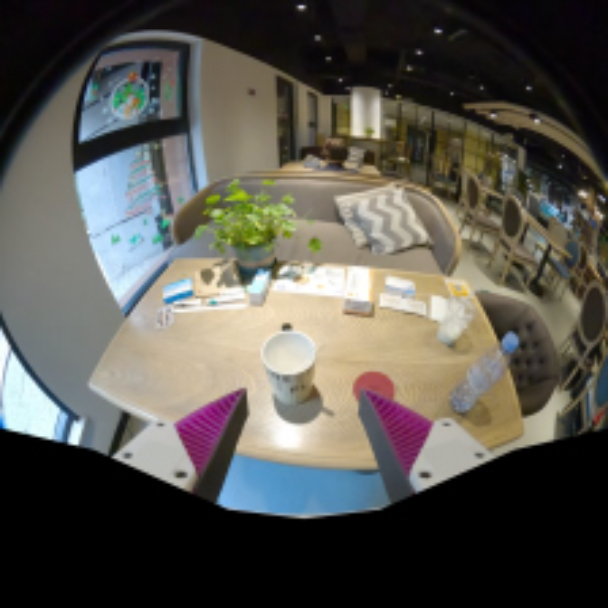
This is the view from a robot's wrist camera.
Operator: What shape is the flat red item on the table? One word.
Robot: Round
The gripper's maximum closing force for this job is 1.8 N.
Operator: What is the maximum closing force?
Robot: The maximum closing force is 1.8 N.
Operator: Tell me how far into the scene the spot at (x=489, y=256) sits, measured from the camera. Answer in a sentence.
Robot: I'd say 241.8 cm.
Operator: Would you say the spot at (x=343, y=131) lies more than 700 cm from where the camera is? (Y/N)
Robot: N.
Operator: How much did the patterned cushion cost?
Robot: I can't tell the cushion's price from the photo.
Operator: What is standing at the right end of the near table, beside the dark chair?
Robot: A plastic bottle
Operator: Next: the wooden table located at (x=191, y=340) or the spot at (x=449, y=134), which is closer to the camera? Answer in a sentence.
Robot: I'd say the wooden table located at (x=191, y=340).
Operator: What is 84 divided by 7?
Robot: It's 12
